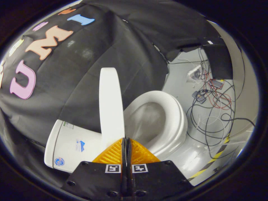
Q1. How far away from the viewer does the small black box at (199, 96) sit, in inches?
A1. About 23.4in.

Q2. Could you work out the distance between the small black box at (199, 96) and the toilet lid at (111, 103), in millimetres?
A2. Around 721mm, point to point.

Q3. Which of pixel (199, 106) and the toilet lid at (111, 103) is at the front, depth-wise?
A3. Looks like the toilet lid at (111, 103).

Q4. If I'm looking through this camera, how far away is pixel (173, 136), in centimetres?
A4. It's about 25.6cm away.

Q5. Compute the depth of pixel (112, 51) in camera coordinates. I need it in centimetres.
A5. 66.7cm or so.

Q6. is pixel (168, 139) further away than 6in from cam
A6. yes

